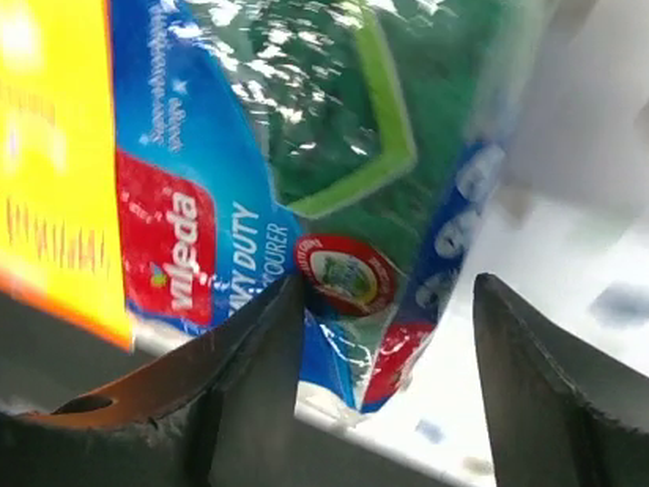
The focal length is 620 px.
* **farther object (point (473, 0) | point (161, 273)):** point (161, 273)
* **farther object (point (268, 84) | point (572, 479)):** point (268, 84)
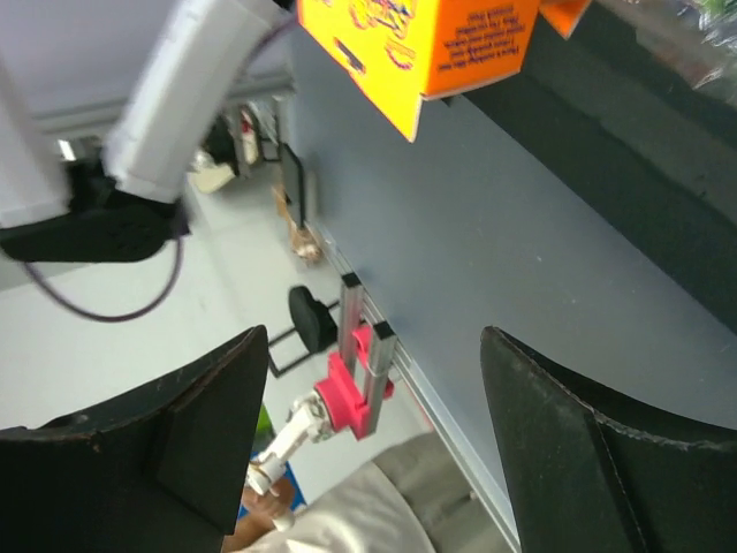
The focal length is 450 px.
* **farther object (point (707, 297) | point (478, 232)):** point (478, 232)
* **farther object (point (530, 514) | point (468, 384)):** point (468, 384)
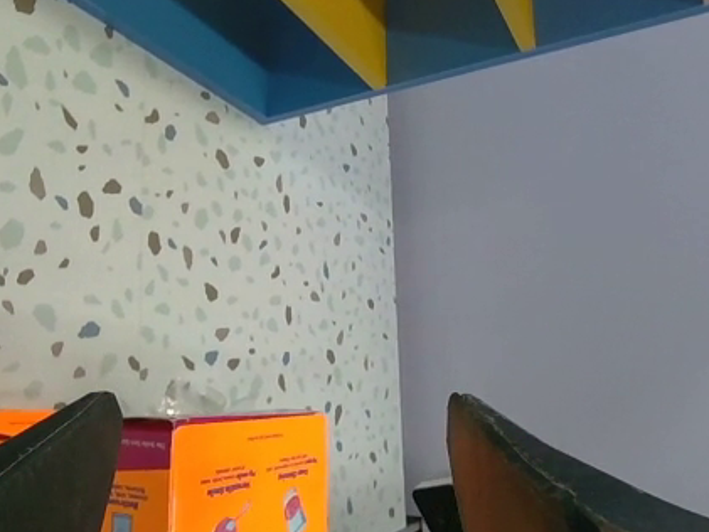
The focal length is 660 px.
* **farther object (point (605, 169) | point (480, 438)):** point (605, 169)
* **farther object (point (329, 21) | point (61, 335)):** point (329, 21)
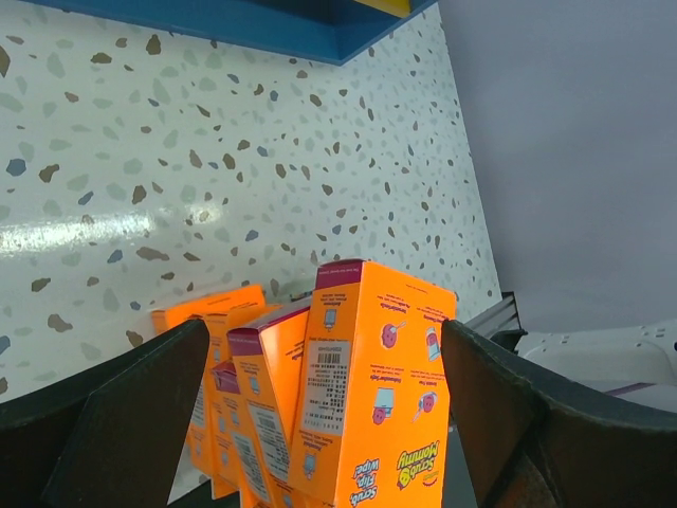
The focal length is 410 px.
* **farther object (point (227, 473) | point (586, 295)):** point (586, 295)
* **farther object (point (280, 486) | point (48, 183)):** point (48, 183)
